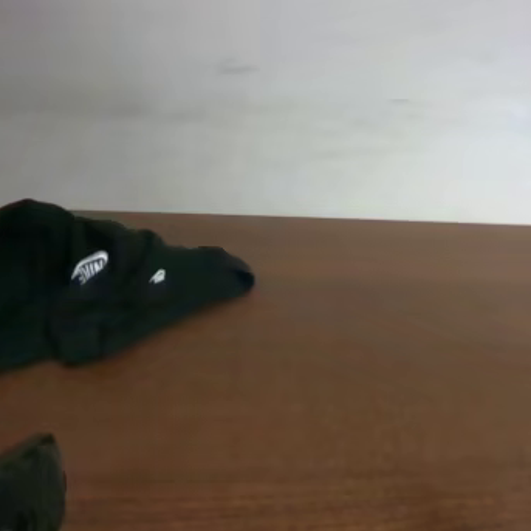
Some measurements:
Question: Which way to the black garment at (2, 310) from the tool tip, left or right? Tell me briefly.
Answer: The black garment? left.

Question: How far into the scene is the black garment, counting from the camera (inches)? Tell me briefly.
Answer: 15.2 in, roughly.

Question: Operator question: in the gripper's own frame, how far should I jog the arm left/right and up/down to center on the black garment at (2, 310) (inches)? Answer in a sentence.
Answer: It's 9.4 in to the left and 4.7 in down in the gripper's frame.

